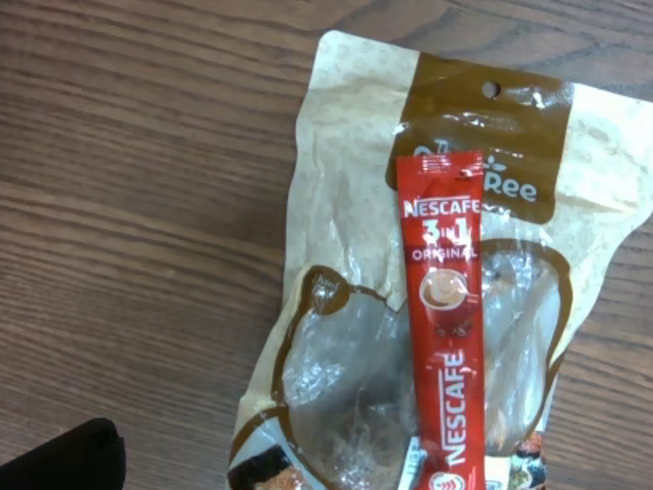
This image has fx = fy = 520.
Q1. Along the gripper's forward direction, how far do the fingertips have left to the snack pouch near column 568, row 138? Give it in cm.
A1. About 14.8cm.

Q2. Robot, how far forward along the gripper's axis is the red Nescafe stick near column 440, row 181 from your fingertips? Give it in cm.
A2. About 12.4cm.

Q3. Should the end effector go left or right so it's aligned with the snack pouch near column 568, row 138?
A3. Right.

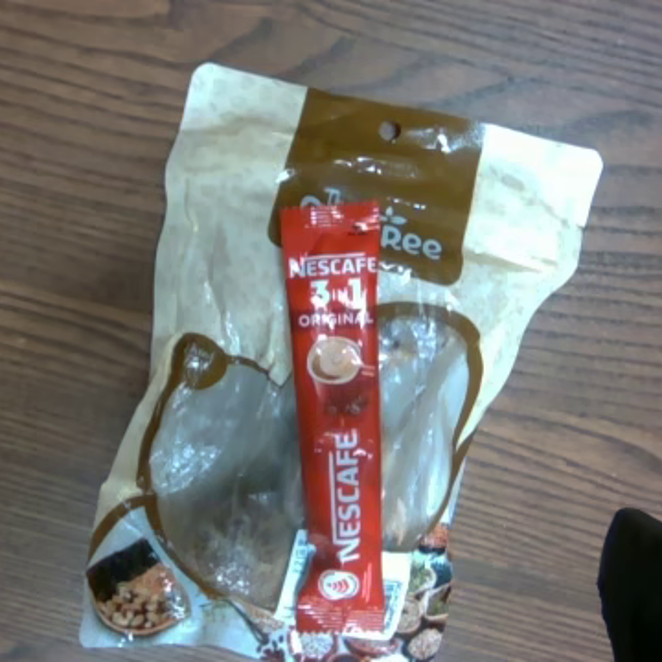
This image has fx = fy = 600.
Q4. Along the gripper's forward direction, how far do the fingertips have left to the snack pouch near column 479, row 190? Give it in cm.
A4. About 14.7cm.

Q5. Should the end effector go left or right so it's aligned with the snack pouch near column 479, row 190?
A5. Right.

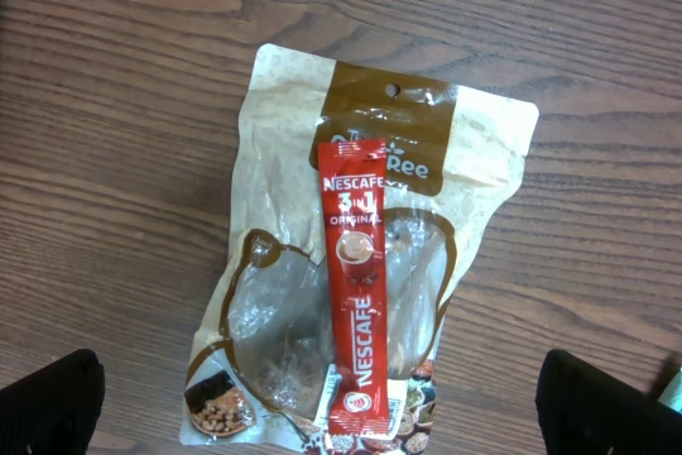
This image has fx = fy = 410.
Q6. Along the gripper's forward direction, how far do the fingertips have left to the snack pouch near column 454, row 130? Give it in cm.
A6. About 14.7cm.

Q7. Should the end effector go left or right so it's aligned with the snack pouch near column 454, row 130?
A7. Right.

